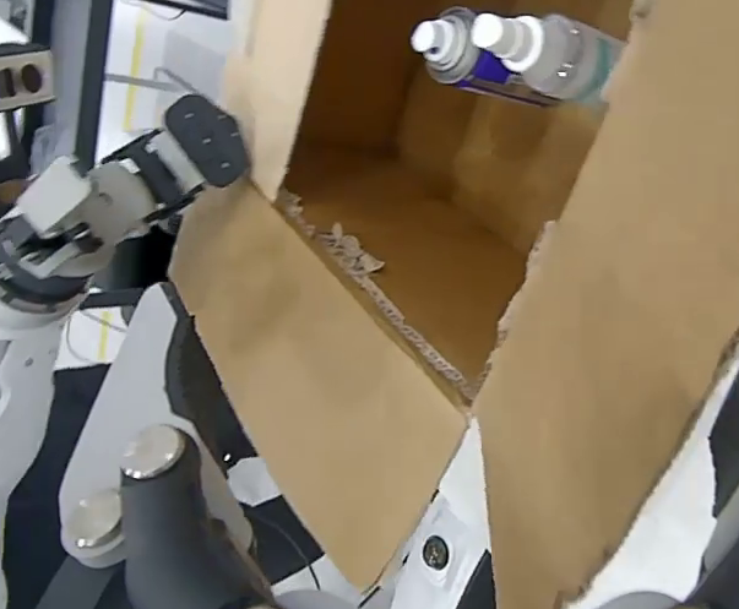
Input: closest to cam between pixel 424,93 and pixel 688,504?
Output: pixel 688,504
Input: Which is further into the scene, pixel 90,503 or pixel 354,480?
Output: pixel 354,480
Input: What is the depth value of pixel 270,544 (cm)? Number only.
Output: 99.7
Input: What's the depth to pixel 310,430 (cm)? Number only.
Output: 34.5
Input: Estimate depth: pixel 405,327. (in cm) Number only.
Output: 30.1
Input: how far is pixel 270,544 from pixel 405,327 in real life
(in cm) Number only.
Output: 79.2
